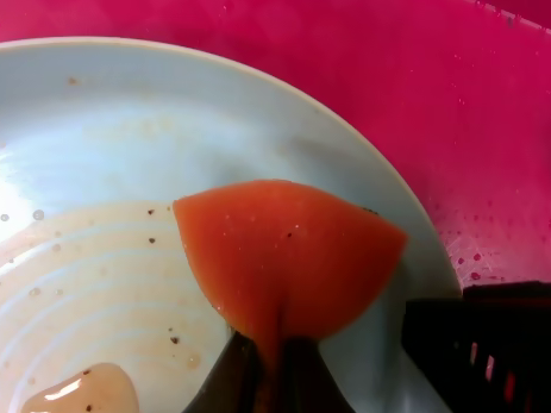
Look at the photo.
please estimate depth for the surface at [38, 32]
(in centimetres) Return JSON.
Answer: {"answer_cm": 9.8}
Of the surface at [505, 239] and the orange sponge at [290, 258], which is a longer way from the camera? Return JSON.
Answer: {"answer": "surface at [505, 239]"}
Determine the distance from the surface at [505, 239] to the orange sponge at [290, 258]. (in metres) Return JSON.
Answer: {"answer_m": 0.093}
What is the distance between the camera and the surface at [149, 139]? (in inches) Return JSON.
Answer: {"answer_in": 3.9}
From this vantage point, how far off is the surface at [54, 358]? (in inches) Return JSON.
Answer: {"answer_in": 3.8}
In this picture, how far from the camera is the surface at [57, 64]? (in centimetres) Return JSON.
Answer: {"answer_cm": 8.6}
